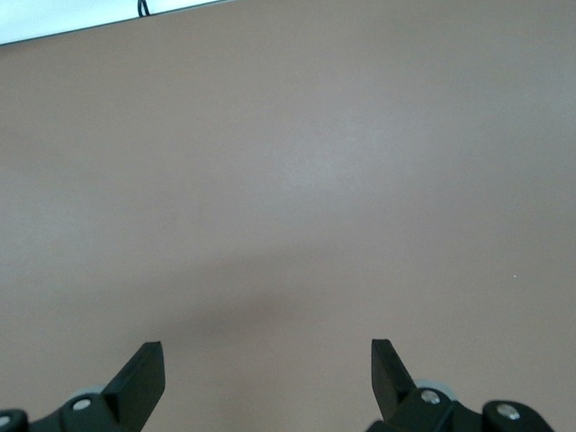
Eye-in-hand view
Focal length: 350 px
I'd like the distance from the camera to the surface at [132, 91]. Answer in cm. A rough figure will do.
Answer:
63 centimeters.
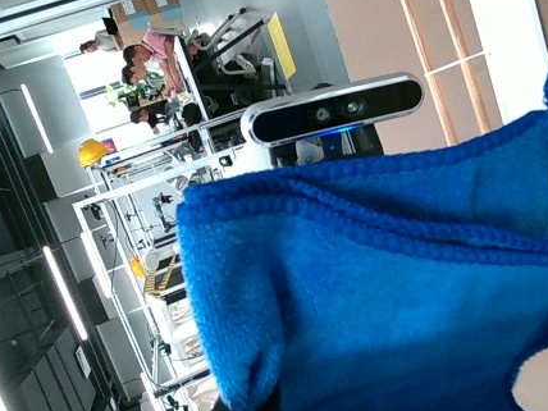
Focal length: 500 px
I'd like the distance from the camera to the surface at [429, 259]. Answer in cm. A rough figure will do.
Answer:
15 centimeters.
